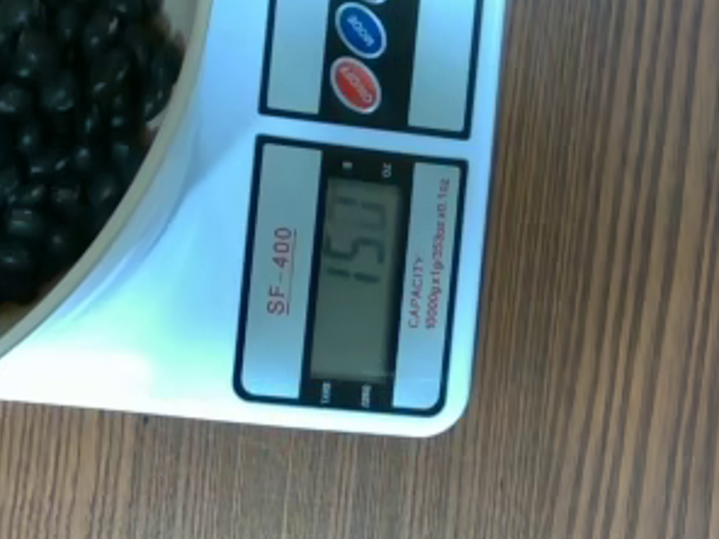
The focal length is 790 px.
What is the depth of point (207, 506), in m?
0.222
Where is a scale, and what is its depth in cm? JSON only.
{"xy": [287, 321], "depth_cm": 20.2}
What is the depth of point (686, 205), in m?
0.218
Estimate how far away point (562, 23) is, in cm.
21.8
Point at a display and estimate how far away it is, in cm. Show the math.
Location: (353, 321)
Opposite edges: (350, 380), (367, 184)
Size in the image = √((367 − 350)² + (380 − 184)²) = 197 px
Actual size ≈ 5.1 cm
Depth = focal length × actual size ÷ size in the image = 790 × 5.1 ÷ 197 = 20.5 cm
